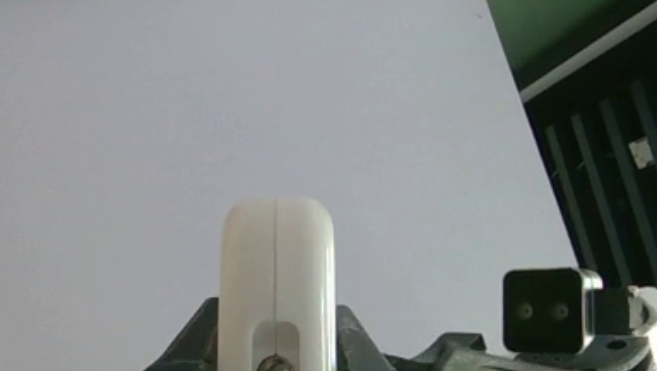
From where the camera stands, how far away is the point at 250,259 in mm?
108

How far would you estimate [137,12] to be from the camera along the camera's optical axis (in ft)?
3.10

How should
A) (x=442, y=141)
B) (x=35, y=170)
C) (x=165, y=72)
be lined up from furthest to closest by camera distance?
1. (x=442, y=141)
2. (x=165, y=72)
3. (x=35, y=170)

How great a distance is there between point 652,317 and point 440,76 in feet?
2.41

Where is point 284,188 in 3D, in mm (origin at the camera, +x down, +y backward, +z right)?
(5, -941, -58)

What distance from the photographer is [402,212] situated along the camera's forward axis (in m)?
0.98

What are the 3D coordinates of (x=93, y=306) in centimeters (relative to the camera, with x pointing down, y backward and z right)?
(14.0, -82.7, -27.2)

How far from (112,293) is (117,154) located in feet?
0.56

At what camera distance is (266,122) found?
958 millimetres

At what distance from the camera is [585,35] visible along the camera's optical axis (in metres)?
2.40

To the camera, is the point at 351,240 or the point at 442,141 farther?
the point at 442,141

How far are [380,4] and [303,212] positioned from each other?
38.87 inches

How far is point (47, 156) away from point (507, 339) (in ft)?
2.16

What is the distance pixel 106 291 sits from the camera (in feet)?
2.74

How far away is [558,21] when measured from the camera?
2.34 m

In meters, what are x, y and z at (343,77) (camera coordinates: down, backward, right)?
(-0.144, -1.010, 0.016)

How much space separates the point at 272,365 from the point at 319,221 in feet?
0.07

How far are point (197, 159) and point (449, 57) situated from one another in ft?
1.30

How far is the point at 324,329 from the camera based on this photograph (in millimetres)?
106

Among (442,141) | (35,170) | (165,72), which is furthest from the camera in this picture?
(442,141)

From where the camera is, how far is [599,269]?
9.042ft

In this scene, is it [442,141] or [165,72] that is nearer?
[165,72]

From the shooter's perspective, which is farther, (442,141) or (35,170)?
(442,141)
